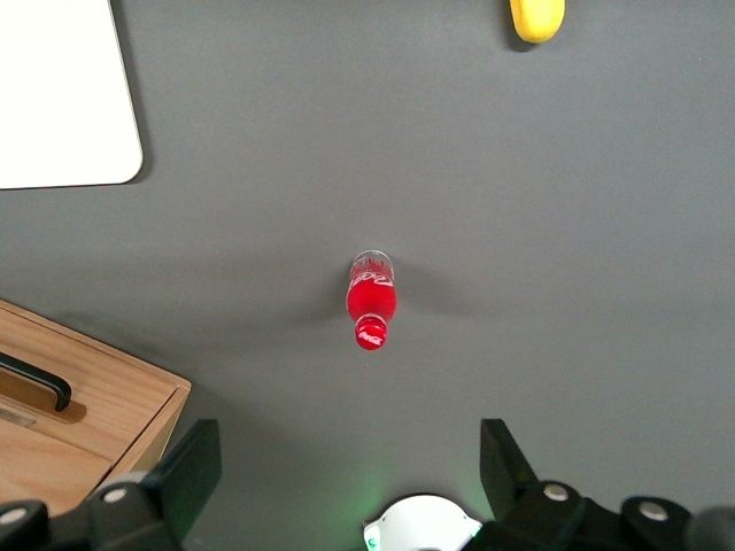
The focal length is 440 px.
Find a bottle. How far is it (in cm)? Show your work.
Pixel: (371, 293)
Edges: (347, 300), (395, 300)
Size in pixels = 395 - 347 = 48 px
Real size: about 4.7 cm
Distance = focal length * real size / size in pixels = 440 * 4.7 / 48 = 43.1 cm
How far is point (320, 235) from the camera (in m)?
0.542
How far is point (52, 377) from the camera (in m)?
0.460
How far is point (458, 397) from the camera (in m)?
0.617
